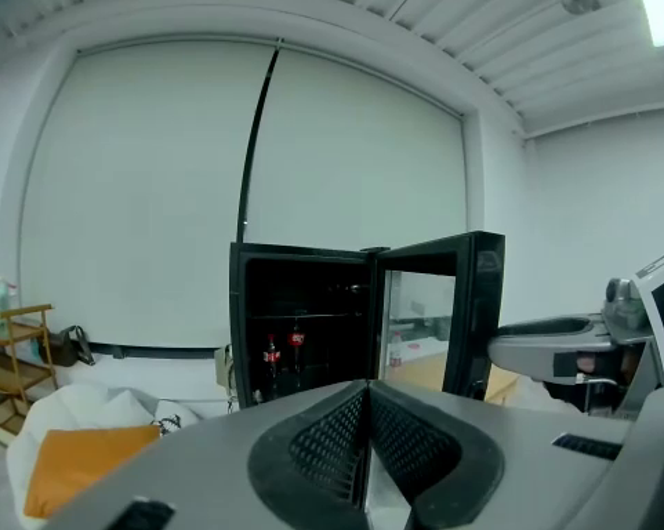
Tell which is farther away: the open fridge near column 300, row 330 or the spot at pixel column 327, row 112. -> the spot at pixel column 327, row 112
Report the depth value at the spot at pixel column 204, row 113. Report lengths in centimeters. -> Looks like 101.2cm.
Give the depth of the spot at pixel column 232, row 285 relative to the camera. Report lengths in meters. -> Maybe 0.434m.
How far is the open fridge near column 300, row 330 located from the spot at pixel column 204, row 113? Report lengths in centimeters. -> They're about 131.8cm apart.
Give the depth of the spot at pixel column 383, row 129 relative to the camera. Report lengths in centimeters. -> Roughly 135.0cm.
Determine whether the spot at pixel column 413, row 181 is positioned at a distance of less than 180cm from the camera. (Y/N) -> Y
